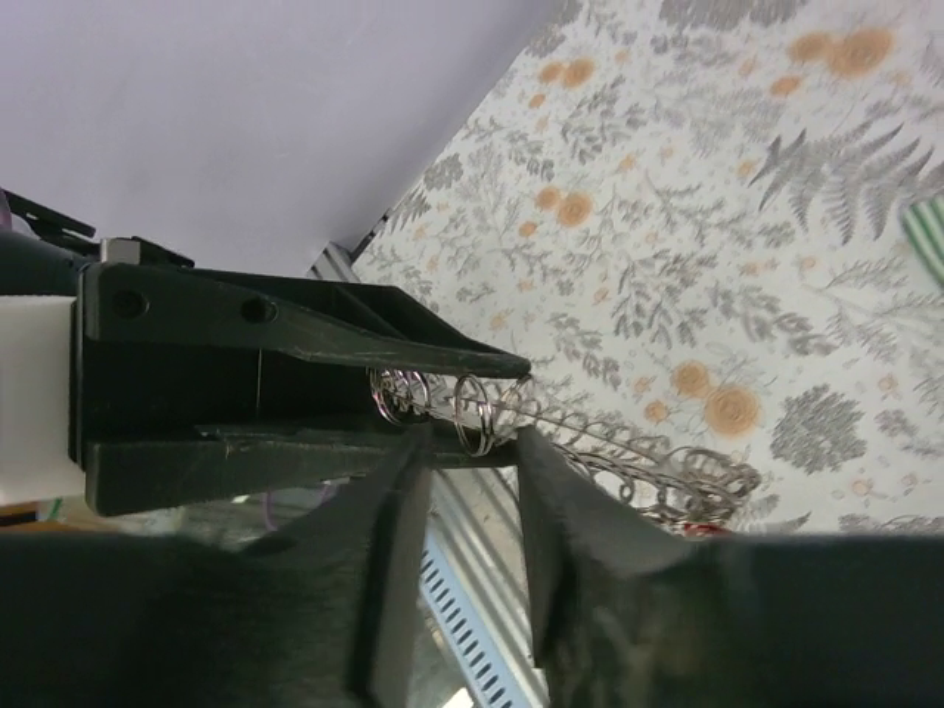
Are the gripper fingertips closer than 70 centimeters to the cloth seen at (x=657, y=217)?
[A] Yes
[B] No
A
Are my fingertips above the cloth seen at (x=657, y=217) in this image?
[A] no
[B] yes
A
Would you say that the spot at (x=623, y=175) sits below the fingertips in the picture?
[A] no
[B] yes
A
